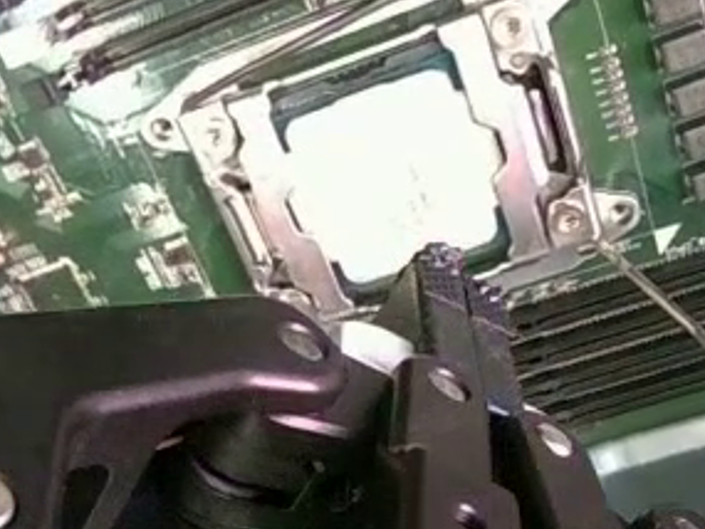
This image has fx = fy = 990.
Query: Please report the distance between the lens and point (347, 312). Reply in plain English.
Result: I'd say 242 mm.
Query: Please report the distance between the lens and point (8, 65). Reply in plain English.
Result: I'd say 210 mm.
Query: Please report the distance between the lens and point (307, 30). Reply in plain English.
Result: I'd say 219 mm.
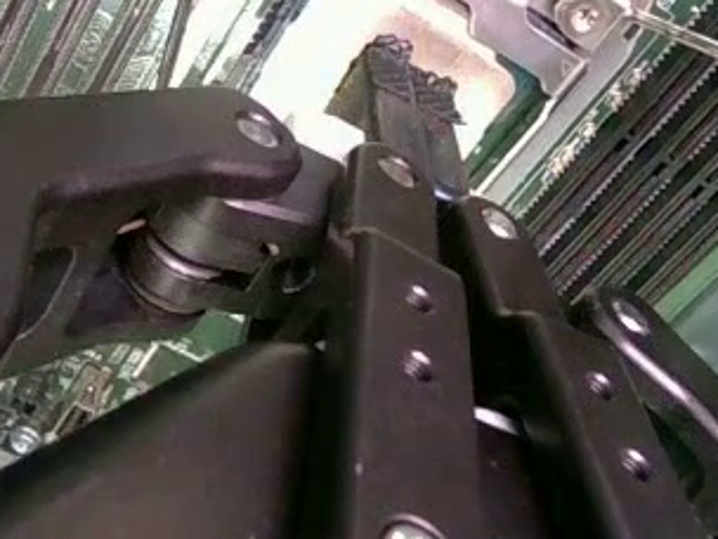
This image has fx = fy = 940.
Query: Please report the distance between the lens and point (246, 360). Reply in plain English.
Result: I'd say 86 mm.
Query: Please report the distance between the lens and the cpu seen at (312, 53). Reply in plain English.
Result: I'd say 172 mm.
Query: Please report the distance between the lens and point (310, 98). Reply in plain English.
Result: I'd say 177 mm.
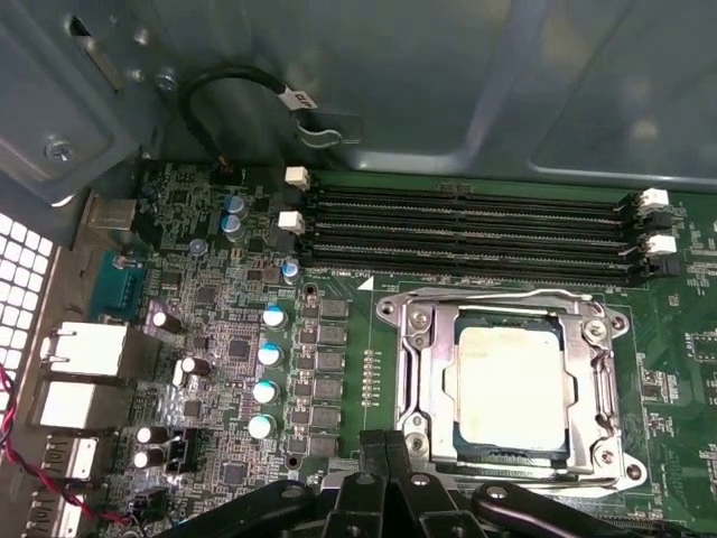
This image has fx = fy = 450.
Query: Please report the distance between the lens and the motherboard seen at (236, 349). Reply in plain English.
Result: I'd say 175 mm.
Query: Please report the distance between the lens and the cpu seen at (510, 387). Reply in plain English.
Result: I'd say 165 mm.
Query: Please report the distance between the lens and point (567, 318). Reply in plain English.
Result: I'd say 175 mm.
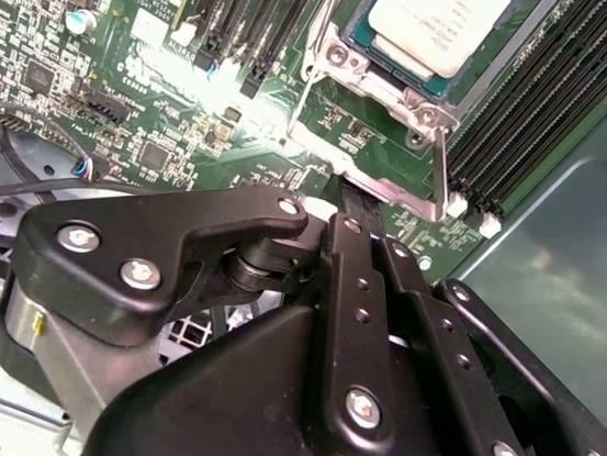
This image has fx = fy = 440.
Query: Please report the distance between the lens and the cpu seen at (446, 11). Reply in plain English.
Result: I'd say 163 mm.
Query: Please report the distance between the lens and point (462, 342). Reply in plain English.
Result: I'd say 90 mm.
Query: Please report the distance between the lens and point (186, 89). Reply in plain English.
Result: I'd say 194 mm.
